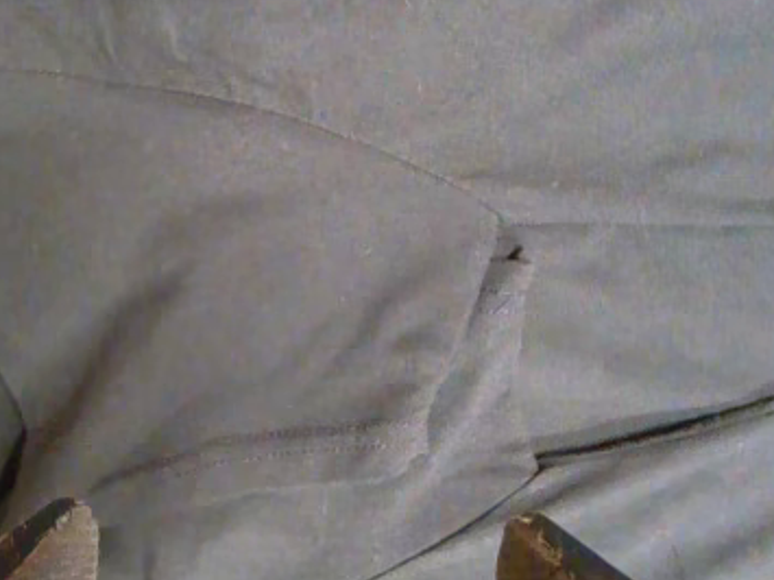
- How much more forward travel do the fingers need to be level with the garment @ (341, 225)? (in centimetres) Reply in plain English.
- The gripper's remaining advance to be level with the garment is 14.9 centimetres.
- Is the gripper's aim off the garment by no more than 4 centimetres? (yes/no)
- yes
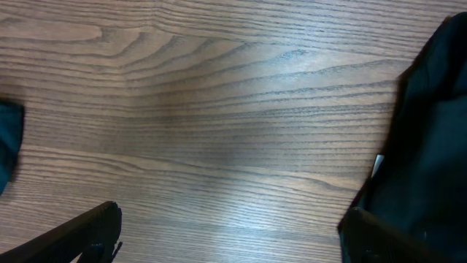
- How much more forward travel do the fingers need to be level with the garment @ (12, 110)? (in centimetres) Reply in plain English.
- The gripper's remaining advance to be level with the garment @ (12, 110) is 13.7 centimetres.
